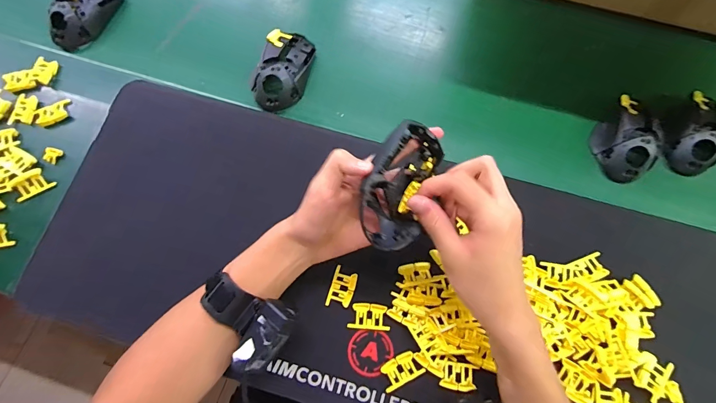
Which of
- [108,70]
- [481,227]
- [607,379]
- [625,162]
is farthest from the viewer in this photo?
[108,70]

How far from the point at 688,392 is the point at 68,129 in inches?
32.69

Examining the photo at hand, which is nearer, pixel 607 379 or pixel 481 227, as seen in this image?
pixel 481 227

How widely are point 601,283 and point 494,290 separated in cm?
19.3

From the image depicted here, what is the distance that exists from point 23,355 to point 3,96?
975 mm

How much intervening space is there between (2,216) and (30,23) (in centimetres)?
48.5

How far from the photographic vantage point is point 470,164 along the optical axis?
0.309 meters

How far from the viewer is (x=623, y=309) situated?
14.94 inches

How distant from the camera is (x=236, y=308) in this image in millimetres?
329

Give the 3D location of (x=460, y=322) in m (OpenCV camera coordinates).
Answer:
(0.107, 0.126, 0.374)

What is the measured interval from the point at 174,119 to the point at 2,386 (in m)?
1.095

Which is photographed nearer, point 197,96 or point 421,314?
point 421,314

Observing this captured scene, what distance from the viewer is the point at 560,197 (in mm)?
585

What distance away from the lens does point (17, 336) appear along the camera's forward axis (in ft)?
3.432

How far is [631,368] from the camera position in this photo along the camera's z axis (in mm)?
352

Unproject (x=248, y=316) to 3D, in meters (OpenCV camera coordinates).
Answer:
(-0.103, 0.108, 0.335)

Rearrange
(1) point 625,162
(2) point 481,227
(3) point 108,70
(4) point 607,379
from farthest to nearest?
1. (3) point 108,70
2. (1) point 625,162
3. (4) point 607,379
4. (2) point 481,227

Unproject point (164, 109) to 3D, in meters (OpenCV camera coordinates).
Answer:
(-0.268, -0.128, 0.496)

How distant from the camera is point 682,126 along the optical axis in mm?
442

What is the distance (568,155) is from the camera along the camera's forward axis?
1.528 feet

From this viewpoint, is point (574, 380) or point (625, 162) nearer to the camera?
point (574, 380)

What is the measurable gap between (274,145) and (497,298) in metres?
0.449

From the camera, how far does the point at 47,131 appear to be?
459 mm
